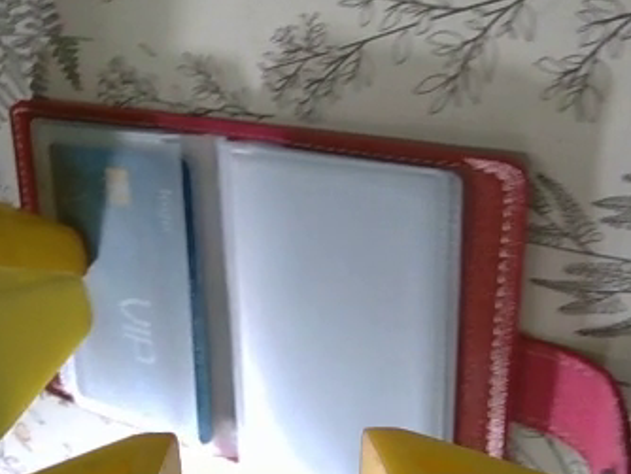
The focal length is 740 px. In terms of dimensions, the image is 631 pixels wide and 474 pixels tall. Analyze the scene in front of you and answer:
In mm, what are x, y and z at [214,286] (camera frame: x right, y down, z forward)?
(-27, 13, 198)

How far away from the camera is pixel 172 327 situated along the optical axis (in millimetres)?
209

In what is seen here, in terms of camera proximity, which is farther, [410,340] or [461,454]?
[410,340]

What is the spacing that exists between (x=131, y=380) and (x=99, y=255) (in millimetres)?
41

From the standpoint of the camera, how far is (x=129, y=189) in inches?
7.92

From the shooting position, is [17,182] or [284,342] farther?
[17,182]

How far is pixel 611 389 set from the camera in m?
0.16

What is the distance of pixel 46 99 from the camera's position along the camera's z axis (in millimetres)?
220

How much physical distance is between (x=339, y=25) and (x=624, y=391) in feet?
0.32

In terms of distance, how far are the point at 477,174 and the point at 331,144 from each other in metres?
0.04

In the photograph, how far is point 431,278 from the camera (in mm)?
166

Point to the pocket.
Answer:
[333, 299]

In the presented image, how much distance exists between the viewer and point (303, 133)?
177 mm

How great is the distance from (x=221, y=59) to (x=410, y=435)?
4.73 inches

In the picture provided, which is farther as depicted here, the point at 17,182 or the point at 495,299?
the point at 17,182

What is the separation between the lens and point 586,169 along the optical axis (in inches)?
5.83

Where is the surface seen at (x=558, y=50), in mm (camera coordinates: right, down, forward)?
(47, -36, 143)

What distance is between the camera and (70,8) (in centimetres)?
20.3
